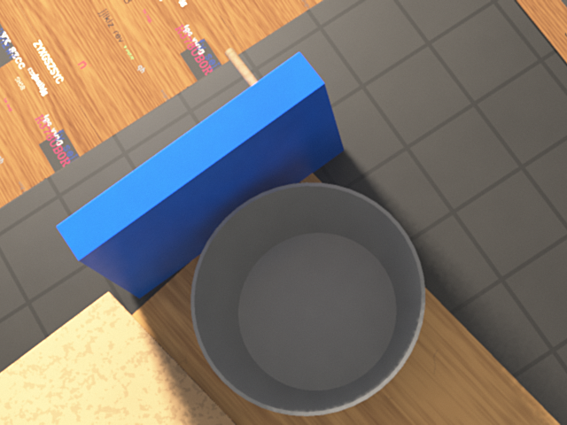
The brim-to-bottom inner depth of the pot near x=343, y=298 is 43 mm.
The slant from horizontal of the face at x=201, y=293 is 78 degrees.
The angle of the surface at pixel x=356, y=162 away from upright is 90 degrees.
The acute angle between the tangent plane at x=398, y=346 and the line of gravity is 22 degrees.
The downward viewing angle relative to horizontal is 72 degrees.
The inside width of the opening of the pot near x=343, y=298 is 116 mm.
